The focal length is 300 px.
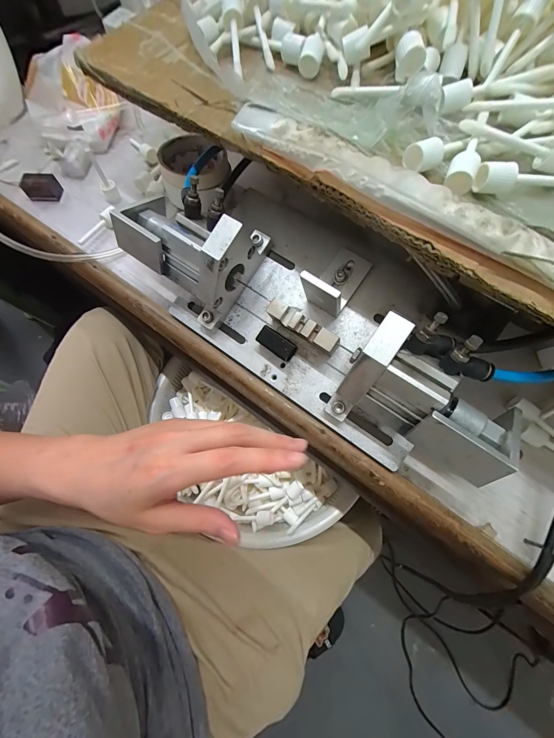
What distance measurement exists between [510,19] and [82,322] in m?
0.52

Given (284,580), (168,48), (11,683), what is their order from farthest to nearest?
(284,580)
(168,48)
(11,683)

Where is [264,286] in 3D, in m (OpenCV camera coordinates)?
(-0.012, -0.085, 0.302)

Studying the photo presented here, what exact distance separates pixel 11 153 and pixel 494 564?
2.625 ft

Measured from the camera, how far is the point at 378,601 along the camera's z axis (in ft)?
2.76

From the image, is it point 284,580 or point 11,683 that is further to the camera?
point 284,580

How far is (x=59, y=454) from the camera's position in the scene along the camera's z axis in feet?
0.69

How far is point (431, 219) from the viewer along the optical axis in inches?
7.53

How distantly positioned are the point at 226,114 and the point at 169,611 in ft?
1.58

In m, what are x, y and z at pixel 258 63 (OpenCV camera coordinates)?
(-0.017, -0.273, 0.264)

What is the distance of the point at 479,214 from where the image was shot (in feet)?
0.60

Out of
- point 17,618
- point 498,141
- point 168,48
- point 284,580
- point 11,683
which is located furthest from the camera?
point 284,580

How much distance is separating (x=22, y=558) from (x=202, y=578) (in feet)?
0.74

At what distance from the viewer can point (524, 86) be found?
223 millimetres

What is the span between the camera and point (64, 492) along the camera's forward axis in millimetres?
195

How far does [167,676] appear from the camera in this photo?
269 millimetres

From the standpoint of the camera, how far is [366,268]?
279 millimetres

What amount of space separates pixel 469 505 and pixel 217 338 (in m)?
0.29

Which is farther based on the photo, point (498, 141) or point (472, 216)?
point (498, 141)

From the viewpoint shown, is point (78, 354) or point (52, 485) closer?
point (52, 485)

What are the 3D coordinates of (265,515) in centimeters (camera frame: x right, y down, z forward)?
(-1.7, 20.7, 41.8)

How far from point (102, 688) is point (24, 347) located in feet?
4.88

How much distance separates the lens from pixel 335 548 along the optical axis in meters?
0.42
